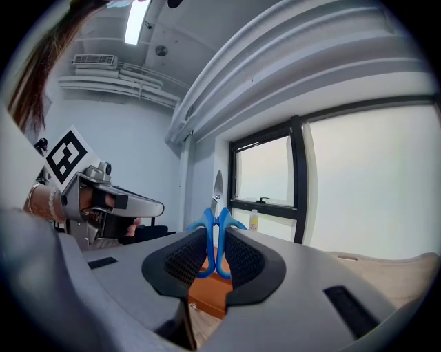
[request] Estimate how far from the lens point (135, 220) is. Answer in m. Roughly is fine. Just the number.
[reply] 0.14
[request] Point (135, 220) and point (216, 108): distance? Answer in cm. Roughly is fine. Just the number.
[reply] 129
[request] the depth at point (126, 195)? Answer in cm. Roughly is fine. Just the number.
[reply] 11
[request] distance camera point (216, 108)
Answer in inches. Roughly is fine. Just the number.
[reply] 43
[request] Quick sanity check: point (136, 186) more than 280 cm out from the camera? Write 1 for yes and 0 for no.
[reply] 0
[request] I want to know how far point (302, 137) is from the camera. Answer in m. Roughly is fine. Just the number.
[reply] 0.74
